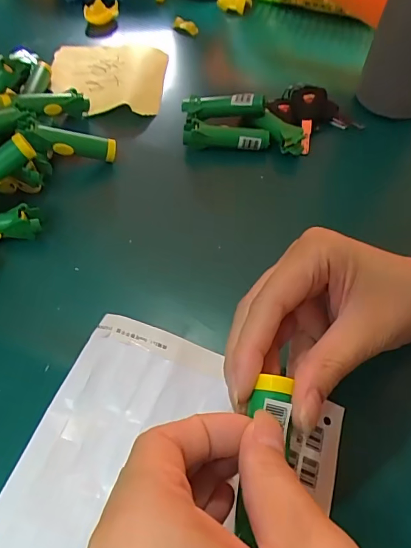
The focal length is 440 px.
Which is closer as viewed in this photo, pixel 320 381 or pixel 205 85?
pixel 320 381

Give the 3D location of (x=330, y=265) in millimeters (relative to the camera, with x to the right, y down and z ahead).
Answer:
(58, -4, 204)

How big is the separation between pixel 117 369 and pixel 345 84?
428 millimetres

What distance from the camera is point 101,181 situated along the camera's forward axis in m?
0.396

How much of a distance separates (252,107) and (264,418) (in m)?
0.314

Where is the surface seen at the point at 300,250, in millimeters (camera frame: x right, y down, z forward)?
(45, -11, 206)

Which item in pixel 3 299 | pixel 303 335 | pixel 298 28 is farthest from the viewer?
pixel 298 28

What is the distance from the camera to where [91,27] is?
53.1cm

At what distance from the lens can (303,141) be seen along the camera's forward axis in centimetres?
39.6

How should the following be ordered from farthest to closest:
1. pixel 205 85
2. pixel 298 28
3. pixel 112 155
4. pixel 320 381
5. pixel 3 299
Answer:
pixel 205 85, pixel 298 28, pixel 112 155, pixel 3 299, pixel 320 381

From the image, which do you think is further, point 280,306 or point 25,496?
point 25,496

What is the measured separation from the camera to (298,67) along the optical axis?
0.489 m

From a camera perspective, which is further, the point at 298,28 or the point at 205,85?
the point at 205,85

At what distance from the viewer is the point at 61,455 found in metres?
0.223

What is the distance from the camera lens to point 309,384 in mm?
181

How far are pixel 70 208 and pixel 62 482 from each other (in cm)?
24.8

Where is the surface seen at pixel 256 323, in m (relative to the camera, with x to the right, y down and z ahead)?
(0.022, 0.021, 0.189)

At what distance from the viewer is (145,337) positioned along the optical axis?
0.861 feet

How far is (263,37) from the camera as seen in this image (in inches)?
21.79

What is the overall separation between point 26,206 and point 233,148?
0.620ft

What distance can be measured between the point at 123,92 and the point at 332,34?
26.9 centimetres

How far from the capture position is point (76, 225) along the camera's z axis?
1.327 ft

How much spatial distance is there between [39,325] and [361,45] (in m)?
0.483
